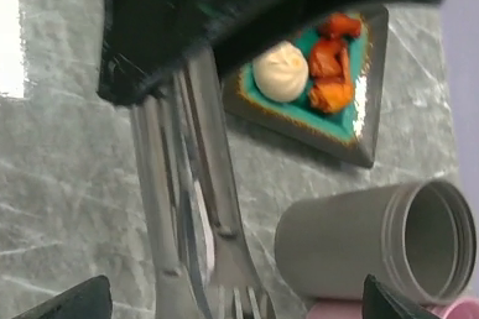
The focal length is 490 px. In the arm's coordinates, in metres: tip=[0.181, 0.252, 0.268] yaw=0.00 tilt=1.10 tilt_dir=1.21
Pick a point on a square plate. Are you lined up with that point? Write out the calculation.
Square plate: at (344, 135)
Where the gripper would land if it went straight down: (163, 287)
Gap right in the picture ≈ 0.301 m
Gap up in the picture ≈ 0.165 m
Picture right, in the arm's axes = (cos(yaw), sin(yaw)) = (cos(0.00), sin(0.00)) = (1.000, 0.000)
Picture up, in the arm's axes = (-sin(yaw), cos(yaw)) = (0.000, 1.000)
Move = gap right * picture right + gap up * picture up = 0.301 * (1.000, 0.000) + 0.165 * (0.000, 1.000) = (0.301, 0.165) m
New position = tip + move = (0.181, 0.252) + (0.301, 0.165) = (0.482, 0.417) m
Distance to move = sqrt(0.301^2 + 0.165^2) = 0.343 m
Lined up (within 0.02 m)? 0.343 >= 0.02, so no
